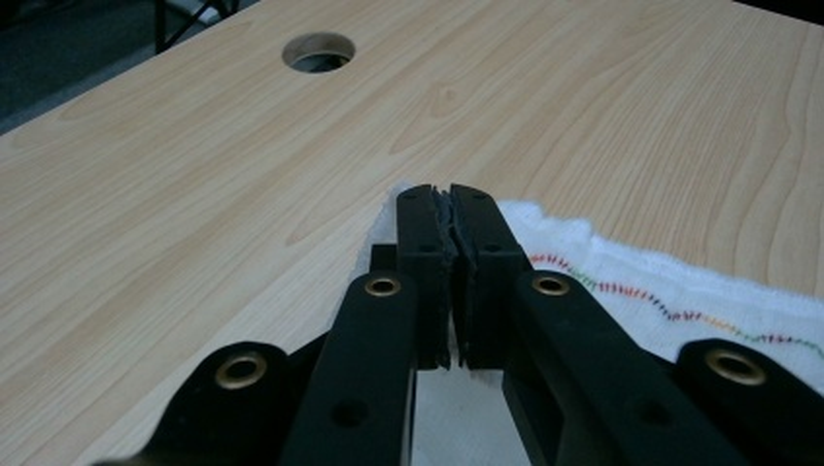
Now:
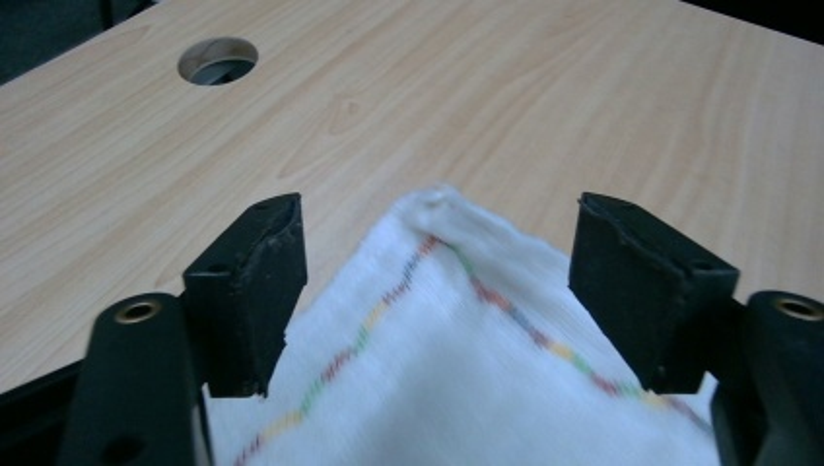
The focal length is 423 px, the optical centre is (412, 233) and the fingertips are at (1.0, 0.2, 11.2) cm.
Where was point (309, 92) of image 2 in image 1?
[408, 80]
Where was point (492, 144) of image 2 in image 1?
[586, 129]
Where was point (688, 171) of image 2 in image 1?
[781, 157]
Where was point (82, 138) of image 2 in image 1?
[203, 116]
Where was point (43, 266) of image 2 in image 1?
[183, 224]
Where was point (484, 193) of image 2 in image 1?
[585, 171]
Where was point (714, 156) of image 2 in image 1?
[803, 143]
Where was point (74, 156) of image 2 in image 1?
[198, 131]
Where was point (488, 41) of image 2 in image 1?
[570, 39]
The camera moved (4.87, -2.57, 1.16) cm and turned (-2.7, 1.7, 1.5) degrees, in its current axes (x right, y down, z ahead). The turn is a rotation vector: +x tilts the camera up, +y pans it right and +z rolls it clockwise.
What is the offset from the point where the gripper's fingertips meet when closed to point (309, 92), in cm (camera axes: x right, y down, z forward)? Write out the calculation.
Same point in image 1: (408, 80)
Lens distortion: small
Without the rotation = (408, 80) rotated by (2.7, -1.7, -1.5) degrees = (391, 57)
Disparity in x = 391 - 309 = 82 px
Pixels from centre = 391 - 412 = -21 px
Depth = (focal length * move right - pixels from centre * move ahead) / disparity = (423 * 4.87 - (-21) * 1.16) / 82 = (2060.01 - (-24.36)) / 82 = 2084.37 / 82 = 25.4 cm
Right of the camera = (x - centre x) * depth / focal length = (309 - 412) * 25.4 / 423 = -6.2 cm
Down from the camera = (y - centre y) * depth / focal length = (92 - 233) * 25.4 / 423 = -8.5 cm
Offset = (right, down, depth) - fingertips = (-6.2, -8.5, 25.4) - (1.0, 0.2, 11.2) = (-7.2, -8.7, 14.2) cm
Would closing now pinch that exact spot? no
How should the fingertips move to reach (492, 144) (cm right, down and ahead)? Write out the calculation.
Same point in image 1: (586, 129)
Lens distortion: small
Without the rotation = (586, 129) rotated by (2.7, -1.7, -1.5) degrees = (571, 105)
Disparity in x = 571 - 492 = 79 px
Pixels from centre = 571 - 412 = 159 px
Depth = (focal length * move right - pixels from centre * move ahead) / disparity = (423 * 4.87 - 159 * 1.16) / 79 = (2060.01 - 184.44) / 79 = 1875.57 / 79 = 23.7 cm
Right of the camera = (x - centre x) * depth / focal length = (492 - 412) * 23.7 / 423 = 4.5 cm
Down from the camera = (y - centre y) * depth / focal length = (144 - 233) * 23.7 / 423 = -5.0 cm
Offset = (right, down, depth) - fingertips = (4.5, -5.0, 23.7) - (1.0, 0.2, 11.2) = (3.5, -5.2, 12.5) cm
Would closing now pinch that exact spot? no
